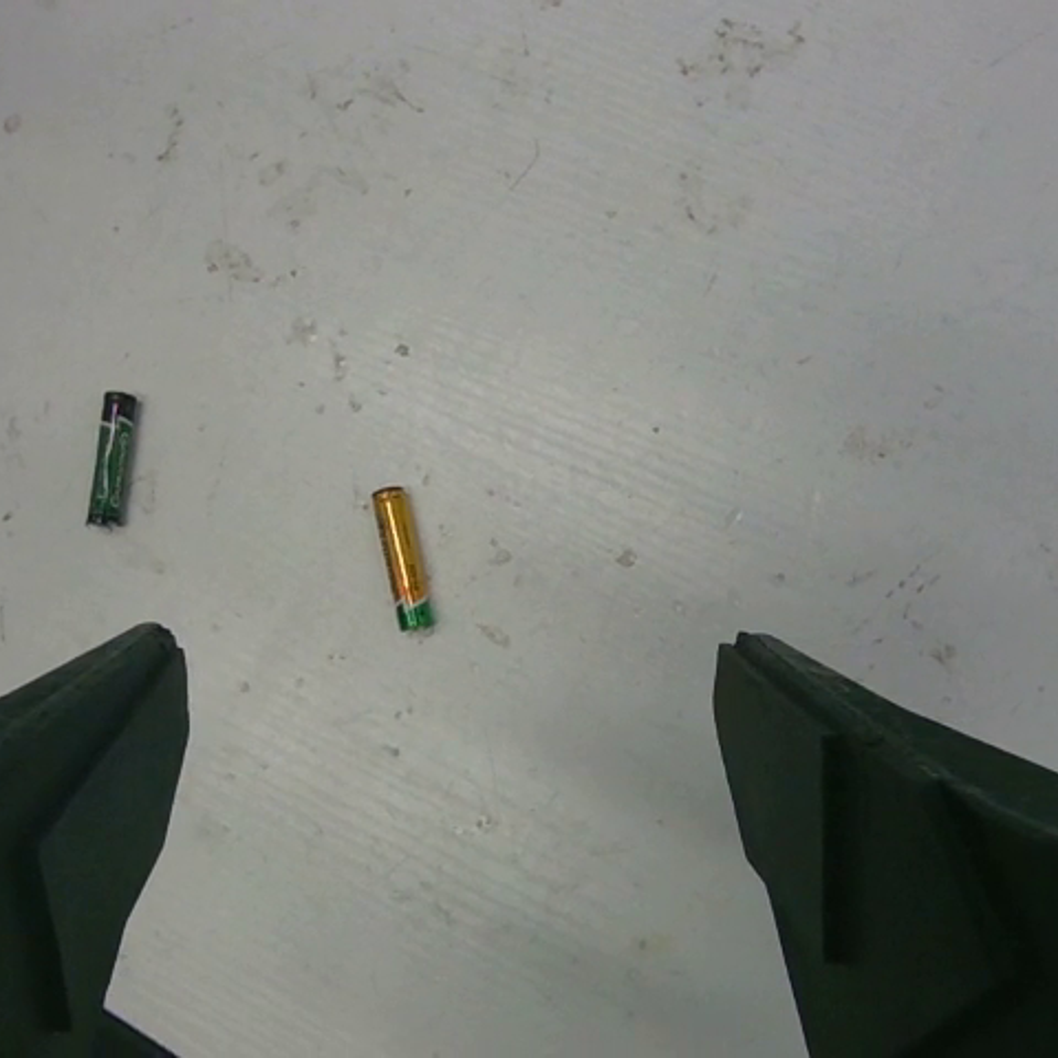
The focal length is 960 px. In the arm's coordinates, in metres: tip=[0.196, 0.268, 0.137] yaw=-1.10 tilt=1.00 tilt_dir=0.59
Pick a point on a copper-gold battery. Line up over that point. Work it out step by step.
Copper-gold battery: pixel (389, 501)
Spot straight below the gripper: (539, 641)
Gap right in the picture ≈ -0.044 m
Gap up in the picture ≈ 0.041 m
Picture right, in the arm's axes = (cos(yaw), sin(yaw)) = (cos(-1.10), sin(-1.10)) = (0.454, -0.891)
Picture up, in the arm's axes = (-sin(yaw), cos(yaw)) = (0.891, 0.454)
Move = gap right × picture right + gap up × picture up = -0.044 × (0.454, -0.891) + 0.041 × (0.891, 0.454) = (0.017, 0.058) m
New position = tip + move = (0.196, 0.268) + (0.017, 0.058) = (0.213, 0.326) m
Distance to move = √(0.017² + 0.058²) = 0.060 m
Lined up already (within 0.02 m)? 0.060 ≥ 0.02, so no
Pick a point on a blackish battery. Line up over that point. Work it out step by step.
Blackish battery: pixel (122, 406)
Spot straight below the gripper: (539, 641)
Gap right in the picture ≈ -0.133 m
Gap up in the picture ≈ 0.073 m
Picture right, in the arm's axes = (cos(yaw), sin(yaw)) = (cos(-1.10), sin(-1.10)) = (0.454, -0.891)
Picture up, in the arm's axes = (-sin(yaw), cos(yaw)) = (0.891, 0.454)
Move = gap right × picture right + gap up × picture up = -0.133 × (0.454, -0.891) + 0.073 × (0.891, 0.454) = (0.005, 0.152) m
New position = tip + move = (0.196, 0.268) + (0.005, 0.152) = (0.201, 0.420) m
Distance to move = √(0.005² + 0.152²) = 0.152 m
Lined up already (within 0.02 m)? 0.152 ≥ 0.02, so no
